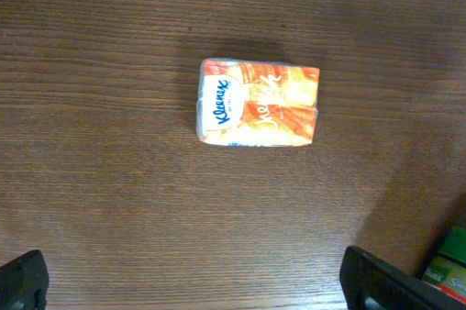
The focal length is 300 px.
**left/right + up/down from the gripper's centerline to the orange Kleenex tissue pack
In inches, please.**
1.6 inches to the right and 0.6 inches up to line up with the orange Kleenex tissue pack.

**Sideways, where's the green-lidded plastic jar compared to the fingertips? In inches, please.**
About 7.6 inches to the right, I think.

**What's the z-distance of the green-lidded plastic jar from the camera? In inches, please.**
Close to 8.5 inches.

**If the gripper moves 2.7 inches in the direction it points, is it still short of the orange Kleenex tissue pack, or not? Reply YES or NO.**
YES

